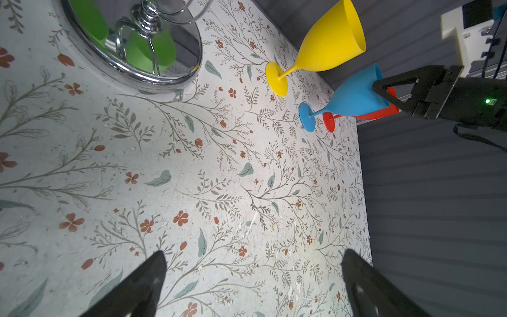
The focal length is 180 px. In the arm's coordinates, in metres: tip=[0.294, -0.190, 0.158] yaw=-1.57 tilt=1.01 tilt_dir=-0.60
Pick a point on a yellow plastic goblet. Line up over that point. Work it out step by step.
Yellow plastic goblet: at (333, 42)
Going straight down, the gripper lands at: (164, 240)
Offset right in the picture ≈ 0.167 m
Offset up in the picture ≈ 0.265 m
Picture right, in the arm's axes = (cos(yaw), sin(yaw)) = (cos(-1.57), sin(-1.57)) = (0.001, -1.000)
Picture up, in the arm's axes = (-sin(yaw), cos(yaw)) = (1.000, 0.001)
Move = offset right × picture right + offset up × picture up = 0.167 × (0.001, -1.000) + 0.265 × (1.000, 0.001) = (0.265, -0.167) m
Target = tip + move = (0.294, -0.190) + (0.265, -0.167) = (0.559, -0.357) m
Distance to move = √(0.265² + (-0.167)²) = 0.313 m
Lined up before moving (within 0.02 m)? 0.313 ≥ 0.02, so no
